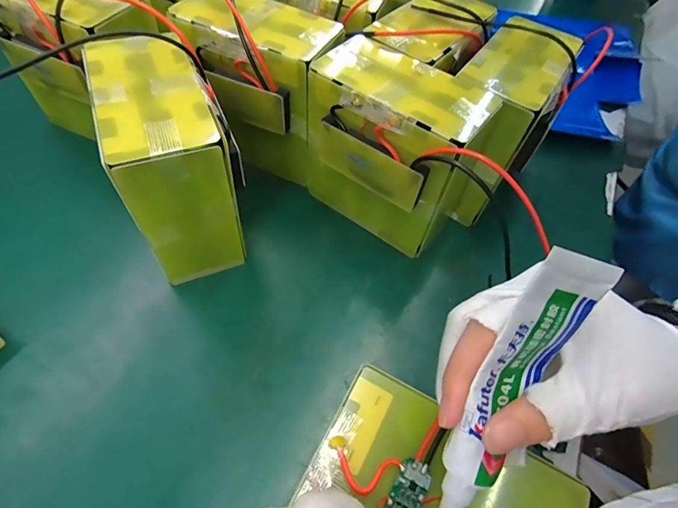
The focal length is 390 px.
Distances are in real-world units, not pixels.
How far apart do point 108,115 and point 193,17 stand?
13.8 centimetres

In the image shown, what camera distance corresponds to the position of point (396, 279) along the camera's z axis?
0.371 m

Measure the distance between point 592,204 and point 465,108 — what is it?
26.8 centimetres

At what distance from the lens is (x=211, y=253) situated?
1.096 ft

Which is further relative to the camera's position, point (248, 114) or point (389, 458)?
point (248, 114)

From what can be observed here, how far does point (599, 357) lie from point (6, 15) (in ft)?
1.626

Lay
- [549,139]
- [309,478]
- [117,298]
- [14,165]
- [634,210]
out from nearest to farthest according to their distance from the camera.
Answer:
[309,478], [117,298], [14,165], [549,139], [634,210]

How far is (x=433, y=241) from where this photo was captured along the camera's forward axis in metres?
0.403

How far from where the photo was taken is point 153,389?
0.305 metres

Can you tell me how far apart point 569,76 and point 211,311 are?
0.380 meters

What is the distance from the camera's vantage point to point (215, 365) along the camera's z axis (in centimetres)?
32.0

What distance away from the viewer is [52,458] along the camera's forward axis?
268mm

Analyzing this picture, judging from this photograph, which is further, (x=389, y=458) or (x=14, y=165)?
(x=14, y=165)

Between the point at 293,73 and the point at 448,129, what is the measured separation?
137 mm

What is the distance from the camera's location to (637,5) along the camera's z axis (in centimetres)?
75.4

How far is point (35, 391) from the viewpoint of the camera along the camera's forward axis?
293mm

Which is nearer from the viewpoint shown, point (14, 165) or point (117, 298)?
point (117, 298)

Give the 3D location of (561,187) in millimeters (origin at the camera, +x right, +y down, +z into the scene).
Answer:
(266, -80, 465)

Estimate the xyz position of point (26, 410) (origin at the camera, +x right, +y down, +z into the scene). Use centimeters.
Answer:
(-22.9, 11.5, 28.5)

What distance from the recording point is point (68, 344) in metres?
0.315

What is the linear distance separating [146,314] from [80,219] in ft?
0.446

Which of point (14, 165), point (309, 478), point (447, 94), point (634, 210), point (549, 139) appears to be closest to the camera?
point (309, 478)

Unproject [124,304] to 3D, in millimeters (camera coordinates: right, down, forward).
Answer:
(-189, 44, 343)
